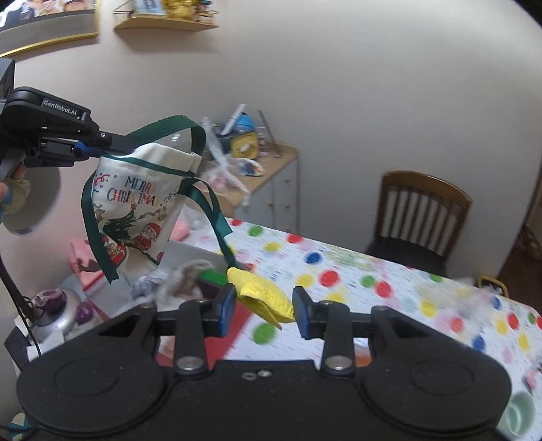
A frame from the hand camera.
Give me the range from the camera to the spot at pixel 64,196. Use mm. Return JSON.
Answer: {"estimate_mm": 546}
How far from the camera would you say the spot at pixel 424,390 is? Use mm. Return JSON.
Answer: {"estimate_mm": 43}
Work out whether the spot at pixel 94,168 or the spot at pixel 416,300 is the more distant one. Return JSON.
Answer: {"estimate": "spot at pixel 94,168"}
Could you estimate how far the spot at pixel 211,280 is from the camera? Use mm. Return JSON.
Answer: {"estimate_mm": 393}
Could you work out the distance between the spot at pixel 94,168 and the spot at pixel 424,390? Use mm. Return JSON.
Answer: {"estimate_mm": 836}
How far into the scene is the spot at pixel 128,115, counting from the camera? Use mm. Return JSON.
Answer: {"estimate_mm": 677}
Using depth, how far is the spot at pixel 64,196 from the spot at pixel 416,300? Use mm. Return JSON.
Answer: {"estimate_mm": 933}
